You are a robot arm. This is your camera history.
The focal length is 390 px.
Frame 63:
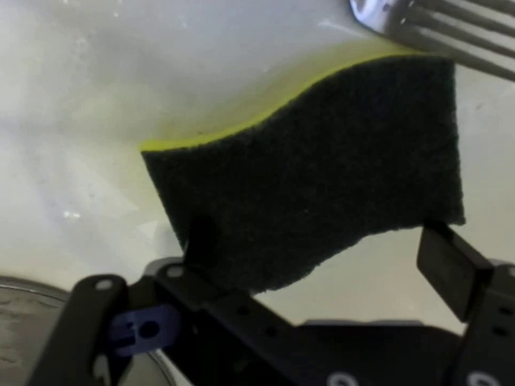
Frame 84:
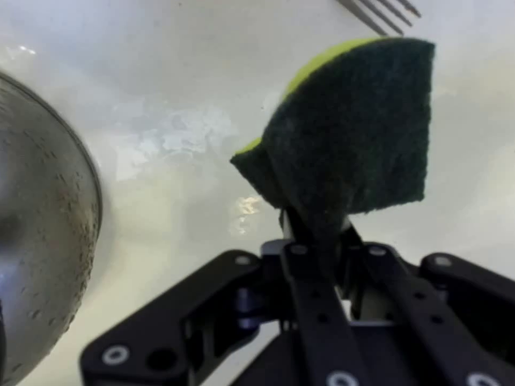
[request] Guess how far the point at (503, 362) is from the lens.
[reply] 7.6 cm
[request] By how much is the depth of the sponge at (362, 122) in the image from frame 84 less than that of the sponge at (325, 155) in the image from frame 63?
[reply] 2.3 cm
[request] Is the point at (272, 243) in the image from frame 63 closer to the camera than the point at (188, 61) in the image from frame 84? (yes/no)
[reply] yes
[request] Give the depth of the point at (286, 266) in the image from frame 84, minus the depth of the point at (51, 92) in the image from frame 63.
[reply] -3.0 cm
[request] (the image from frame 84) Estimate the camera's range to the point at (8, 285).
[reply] 16.0 cm
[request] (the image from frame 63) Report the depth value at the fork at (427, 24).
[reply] 15.0 cm
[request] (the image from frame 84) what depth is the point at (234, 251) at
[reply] 12.3 cm
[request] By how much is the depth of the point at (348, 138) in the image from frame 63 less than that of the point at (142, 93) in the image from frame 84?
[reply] 9.3 cm
